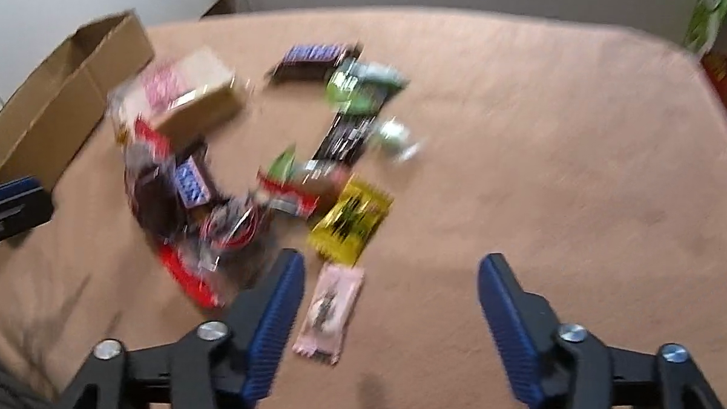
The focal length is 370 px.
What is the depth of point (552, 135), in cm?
23.2
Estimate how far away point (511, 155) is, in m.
0.225
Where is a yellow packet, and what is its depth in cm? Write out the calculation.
Location: (348, 225)
Edge pixels: (331, 209), (371, 235)
Span in pixels = sqrt((371 - 331)**2 + (235 - 209)**2) = 48 px
Actual span ~ 2.6 cm
Distance = focal length * actual span / span in pixels = 370 * 2.6 / 48 = 20.0 cm
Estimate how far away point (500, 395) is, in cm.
13.9
